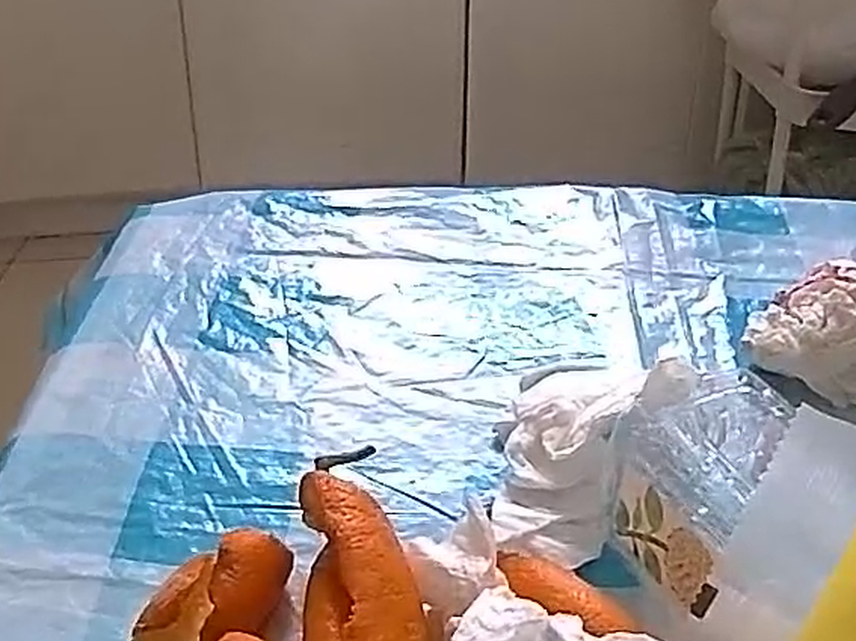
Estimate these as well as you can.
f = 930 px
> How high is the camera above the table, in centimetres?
21.4 centimeters
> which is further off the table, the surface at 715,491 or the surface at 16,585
the surface at 715,491
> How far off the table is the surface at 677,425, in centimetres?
5.1 centimeters
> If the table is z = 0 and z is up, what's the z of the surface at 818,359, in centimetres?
1.8 centimeters
